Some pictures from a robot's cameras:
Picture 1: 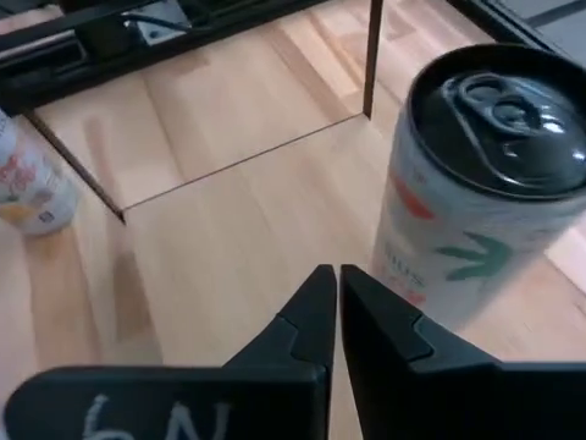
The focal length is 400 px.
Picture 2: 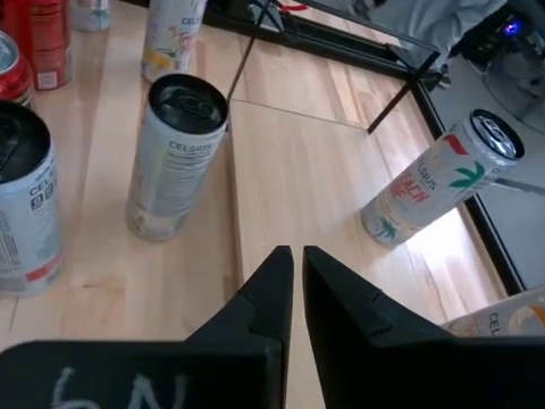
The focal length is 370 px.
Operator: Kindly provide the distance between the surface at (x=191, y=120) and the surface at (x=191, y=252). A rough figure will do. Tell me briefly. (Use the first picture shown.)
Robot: Best guess: 17 centimeters.
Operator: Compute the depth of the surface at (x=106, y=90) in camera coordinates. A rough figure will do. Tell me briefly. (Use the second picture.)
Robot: It's 42 centimeters away.
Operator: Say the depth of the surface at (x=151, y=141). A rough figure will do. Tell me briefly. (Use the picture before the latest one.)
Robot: 38 centimeters, roughly.
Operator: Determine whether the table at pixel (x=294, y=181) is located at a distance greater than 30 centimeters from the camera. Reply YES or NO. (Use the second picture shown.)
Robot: YES
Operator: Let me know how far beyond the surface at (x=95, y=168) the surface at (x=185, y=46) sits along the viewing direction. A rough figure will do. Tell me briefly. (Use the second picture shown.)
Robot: Roughly 5 centimeters.
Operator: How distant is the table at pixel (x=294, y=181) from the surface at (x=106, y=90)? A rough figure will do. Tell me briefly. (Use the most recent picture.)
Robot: The distance is about 24 centimeters.
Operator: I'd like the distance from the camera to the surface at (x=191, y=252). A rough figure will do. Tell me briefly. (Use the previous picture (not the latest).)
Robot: It's about 26 centimeters away.
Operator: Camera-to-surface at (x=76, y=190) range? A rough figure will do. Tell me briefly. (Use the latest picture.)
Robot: Approximately 34 centimeters.
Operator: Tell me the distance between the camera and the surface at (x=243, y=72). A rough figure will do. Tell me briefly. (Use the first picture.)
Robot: The depth is 42 centimeters.
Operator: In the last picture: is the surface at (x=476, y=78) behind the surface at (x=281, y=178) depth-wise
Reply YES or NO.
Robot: YES
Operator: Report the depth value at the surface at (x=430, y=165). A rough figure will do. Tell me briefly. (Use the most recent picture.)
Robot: Its depth is about 32 centimeters.
